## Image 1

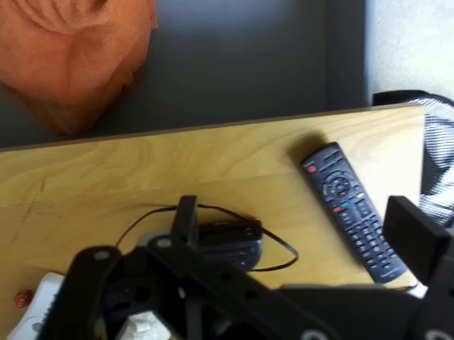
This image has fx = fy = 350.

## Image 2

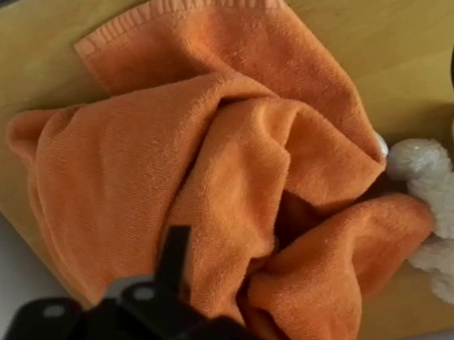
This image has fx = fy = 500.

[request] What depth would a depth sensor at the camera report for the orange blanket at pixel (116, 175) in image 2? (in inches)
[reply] 13.5 inches
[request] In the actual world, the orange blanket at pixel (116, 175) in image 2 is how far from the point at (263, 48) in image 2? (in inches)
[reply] 5.5 inches
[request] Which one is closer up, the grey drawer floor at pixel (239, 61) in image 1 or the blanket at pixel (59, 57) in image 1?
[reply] the blanket
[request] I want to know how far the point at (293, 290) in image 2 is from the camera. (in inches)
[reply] 14.2 inches
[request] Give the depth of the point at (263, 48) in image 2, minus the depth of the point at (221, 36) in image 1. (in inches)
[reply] -8.9 inches
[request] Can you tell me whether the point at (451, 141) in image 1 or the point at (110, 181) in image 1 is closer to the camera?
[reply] the point at (110, 181) in image 1
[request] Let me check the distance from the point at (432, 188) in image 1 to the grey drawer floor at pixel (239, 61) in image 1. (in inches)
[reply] 25.5 inches
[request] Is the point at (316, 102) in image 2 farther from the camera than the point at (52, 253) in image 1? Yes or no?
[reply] no
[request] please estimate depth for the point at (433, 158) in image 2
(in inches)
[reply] 15.6 inches
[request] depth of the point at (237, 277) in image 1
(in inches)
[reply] 3.6 inches
